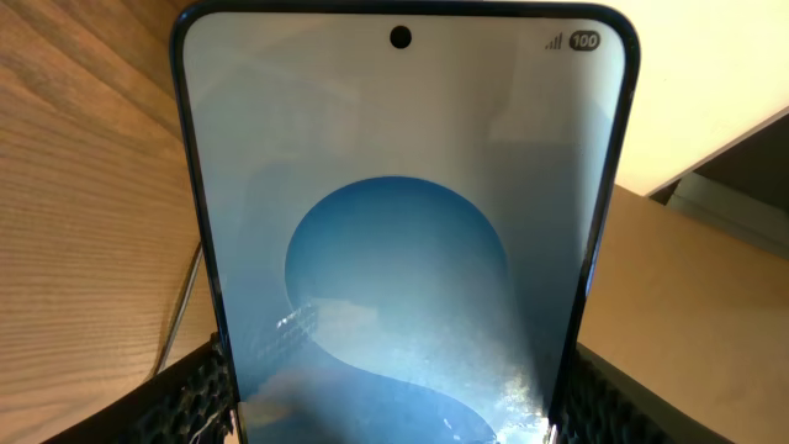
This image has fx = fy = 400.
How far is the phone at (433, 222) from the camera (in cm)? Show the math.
True size ≈ 7.6 cm
Edge pixels: (199, 222), (602, 222)
Size in the image = 602 − 199 = 403 px
Distance = focal length × true size / size in the image = 400 × 7.6 / 403 = 7.5 cm
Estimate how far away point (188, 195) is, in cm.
26.1
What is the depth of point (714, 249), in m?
0.713
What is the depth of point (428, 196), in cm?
7.3
